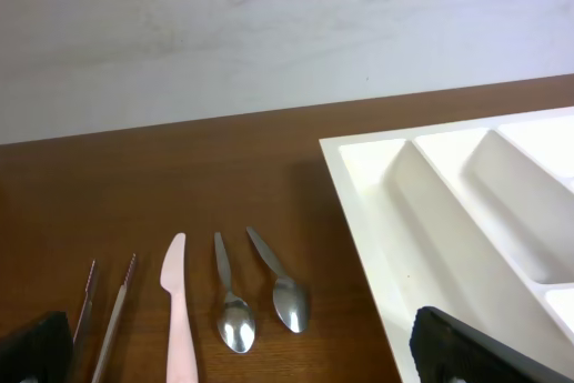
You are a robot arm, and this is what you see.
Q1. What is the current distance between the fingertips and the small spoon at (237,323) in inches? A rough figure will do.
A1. Approximately 7 inches

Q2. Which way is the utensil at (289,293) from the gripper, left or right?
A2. Right

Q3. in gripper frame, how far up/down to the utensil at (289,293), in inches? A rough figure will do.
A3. 5 inches down

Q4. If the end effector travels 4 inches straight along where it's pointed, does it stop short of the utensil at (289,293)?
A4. Yes

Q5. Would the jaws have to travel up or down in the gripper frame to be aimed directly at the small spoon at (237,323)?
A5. Down

